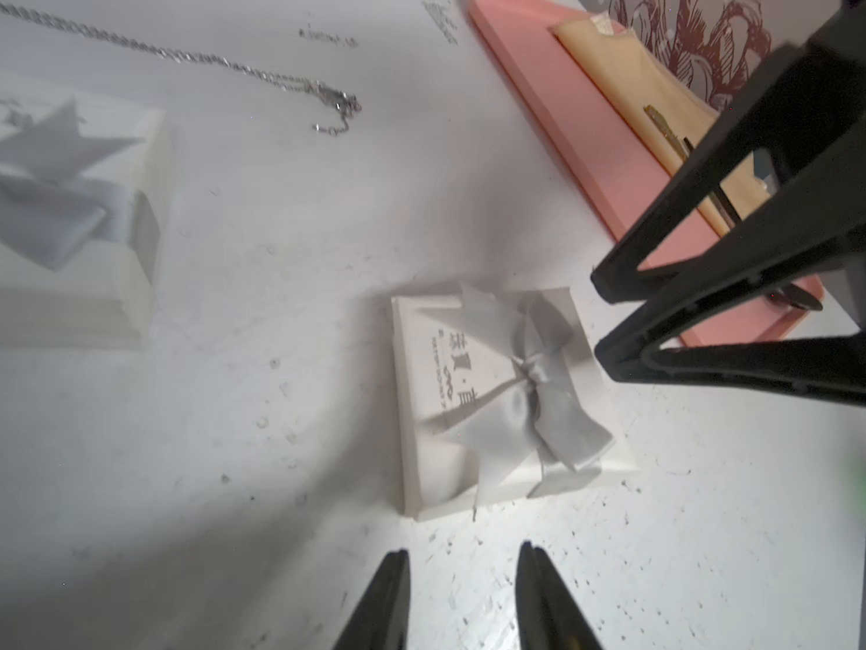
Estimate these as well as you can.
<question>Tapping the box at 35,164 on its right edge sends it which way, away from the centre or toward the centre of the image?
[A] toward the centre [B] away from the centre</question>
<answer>B</answer>
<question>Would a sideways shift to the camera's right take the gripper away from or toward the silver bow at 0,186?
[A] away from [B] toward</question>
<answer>A</answer>
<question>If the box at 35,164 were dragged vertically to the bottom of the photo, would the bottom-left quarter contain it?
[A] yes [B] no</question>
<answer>A</answer>
